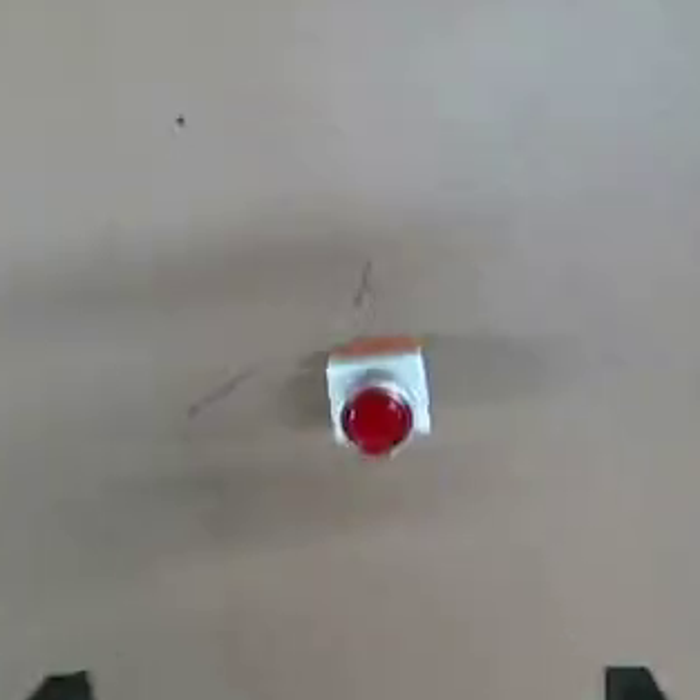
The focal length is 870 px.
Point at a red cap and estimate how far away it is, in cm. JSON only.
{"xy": [374, 412], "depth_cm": 30.1}
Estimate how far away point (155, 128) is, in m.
0.348
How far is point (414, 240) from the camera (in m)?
0.359
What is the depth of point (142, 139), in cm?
34.9
